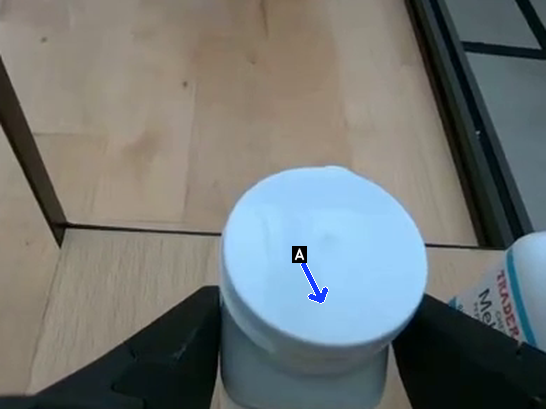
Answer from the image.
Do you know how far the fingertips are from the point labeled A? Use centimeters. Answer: Approx. 3.1 cm
